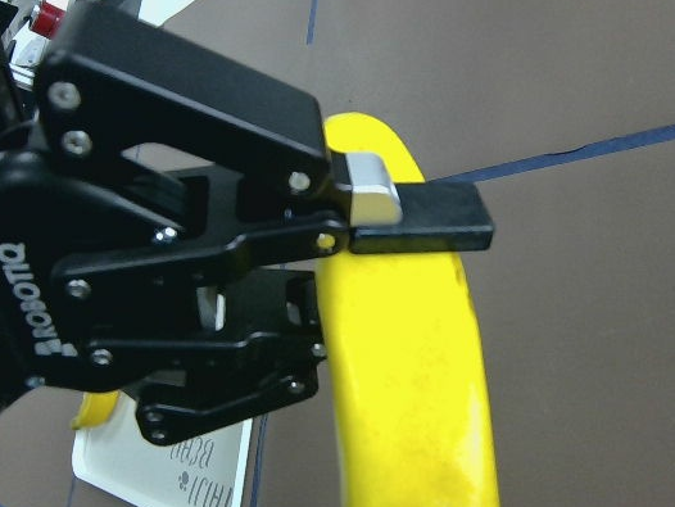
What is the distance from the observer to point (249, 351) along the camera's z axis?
0.539 feet

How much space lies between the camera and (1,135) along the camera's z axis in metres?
0.138

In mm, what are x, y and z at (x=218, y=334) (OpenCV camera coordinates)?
(-32, 22, 162)

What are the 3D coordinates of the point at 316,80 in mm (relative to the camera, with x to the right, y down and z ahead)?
(-23, -187, 636)

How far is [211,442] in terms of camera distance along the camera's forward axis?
24.31 inches

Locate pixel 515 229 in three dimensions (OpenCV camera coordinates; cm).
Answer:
(12.6, -1.7, 41.5)

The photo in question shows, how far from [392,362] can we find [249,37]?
70.8 cm

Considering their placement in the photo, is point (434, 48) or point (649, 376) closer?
point (649, 376)

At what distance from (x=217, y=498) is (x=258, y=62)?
49.7 centimetres

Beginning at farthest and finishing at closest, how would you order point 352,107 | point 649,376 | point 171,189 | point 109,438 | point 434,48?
point 109,438
point 352,107
point 434,48
point 649,376
point 171,189

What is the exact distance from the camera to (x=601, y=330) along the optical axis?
356 millimetres

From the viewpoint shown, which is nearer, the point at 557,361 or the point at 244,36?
the point at 557,361

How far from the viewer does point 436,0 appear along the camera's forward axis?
527 millimetres

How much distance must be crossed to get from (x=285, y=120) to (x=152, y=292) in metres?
0.053

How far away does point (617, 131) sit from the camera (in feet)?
1.232

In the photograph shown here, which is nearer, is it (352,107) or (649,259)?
(649,259)

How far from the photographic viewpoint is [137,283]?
139 millimetres

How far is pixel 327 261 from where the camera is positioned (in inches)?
5.87

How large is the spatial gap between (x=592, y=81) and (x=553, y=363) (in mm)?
193

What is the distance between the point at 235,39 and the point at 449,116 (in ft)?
1.377

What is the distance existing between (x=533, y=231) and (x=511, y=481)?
0.164 meters

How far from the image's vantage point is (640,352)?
337 mm

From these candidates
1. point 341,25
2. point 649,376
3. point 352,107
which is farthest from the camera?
point 341,25
